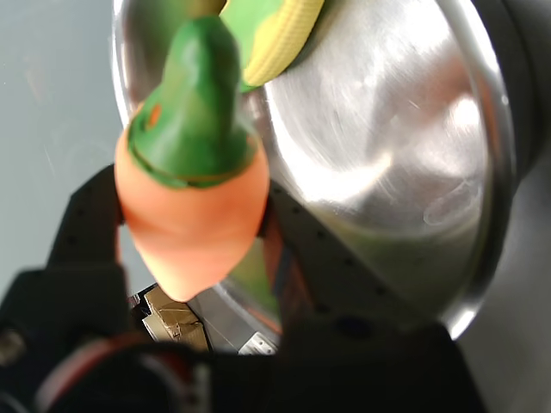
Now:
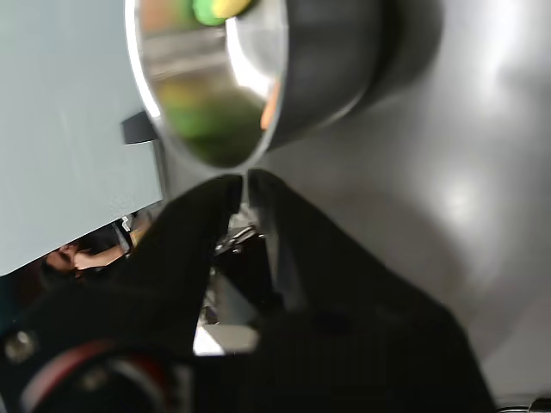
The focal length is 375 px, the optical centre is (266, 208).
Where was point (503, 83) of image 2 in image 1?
out of view
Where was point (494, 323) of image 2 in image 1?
out of view
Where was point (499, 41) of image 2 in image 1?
out of view
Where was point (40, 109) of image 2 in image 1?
[22, 188]
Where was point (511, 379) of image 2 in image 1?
out of view
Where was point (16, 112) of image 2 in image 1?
out of view
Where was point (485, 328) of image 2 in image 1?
out of view
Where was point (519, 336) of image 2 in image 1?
out of view
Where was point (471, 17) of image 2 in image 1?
out of view
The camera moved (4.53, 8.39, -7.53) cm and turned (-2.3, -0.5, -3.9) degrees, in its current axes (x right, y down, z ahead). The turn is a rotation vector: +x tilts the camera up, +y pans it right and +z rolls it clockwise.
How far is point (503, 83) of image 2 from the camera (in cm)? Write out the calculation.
Match in image 1: out of view, so can't triangulate
Estimated depth ≈ 16.0 cm
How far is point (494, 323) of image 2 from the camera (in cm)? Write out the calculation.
Match in image 1: out of view, so can't triangulate
Estimated depth ≈ 21.9 cm
